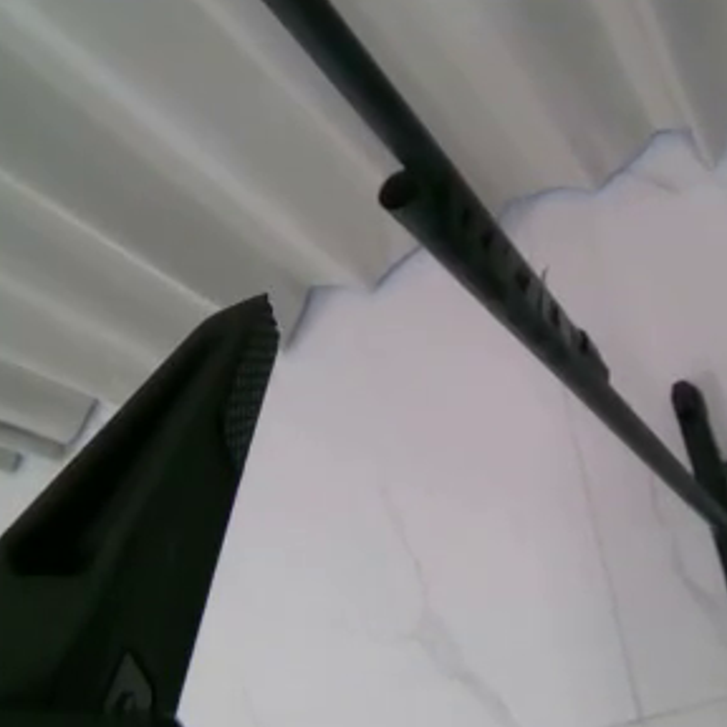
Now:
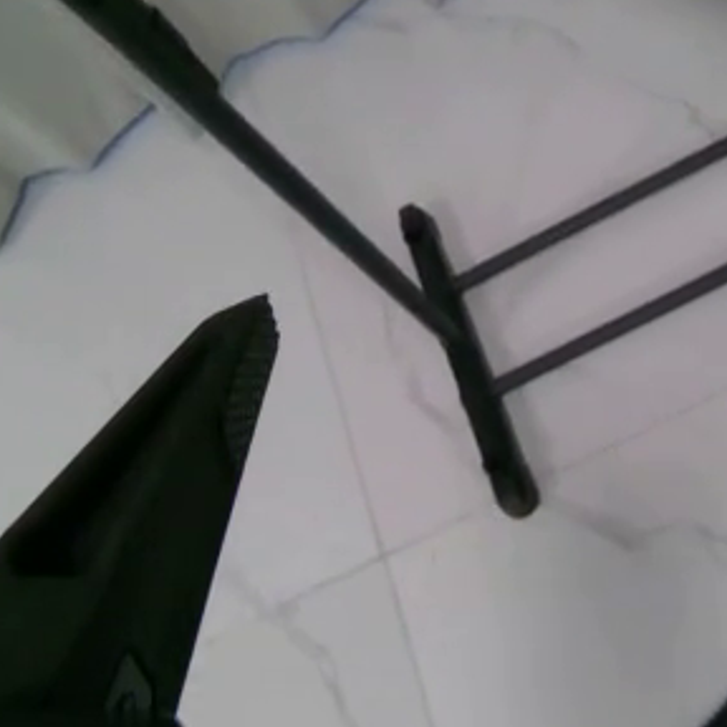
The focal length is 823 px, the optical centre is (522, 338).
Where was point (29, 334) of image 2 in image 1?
[311, 434]
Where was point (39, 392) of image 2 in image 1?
[319, 491]
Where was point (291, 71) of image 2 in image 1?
[563, 218]
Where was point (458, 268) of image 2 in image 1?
out of view
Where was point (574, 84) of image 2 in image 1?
out of view
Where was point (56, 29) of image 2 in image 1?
[375, 185]
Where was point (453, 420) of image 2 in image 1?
[716, 603]
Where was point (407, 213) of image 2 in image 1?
[680, 389]
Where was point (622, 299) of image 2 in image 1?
out of view
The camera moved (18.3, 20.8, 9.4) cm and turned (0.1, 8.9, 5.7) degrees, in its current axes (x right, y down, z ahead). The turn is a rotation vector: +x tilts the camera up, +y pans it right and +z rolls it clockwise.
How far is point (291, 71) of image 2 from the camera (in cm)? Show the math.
Match in image 1: (563, 218)
Lens distortion: small
Without the rotation = (563, 218) rotated by (-0.1, -8.9, -5.7) degrees = (423, 222)
Shift in y = 222 - 71 = 151 px
Pixels from centre = 222 - 338 = -116 px
Depth = (focal length × move down - pixels from centre × move ahead) / shift = (823 × 20.8 - (-116) × 9.4) / 151 = (17118.4 - (-1090.4)) / 151 = 18208.8 / 151 = 120.6 cm
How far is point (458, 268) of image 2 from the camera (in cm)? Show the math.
Match in image 1: out of view, so can't triangulate
Depth ≈ 97.3 cm
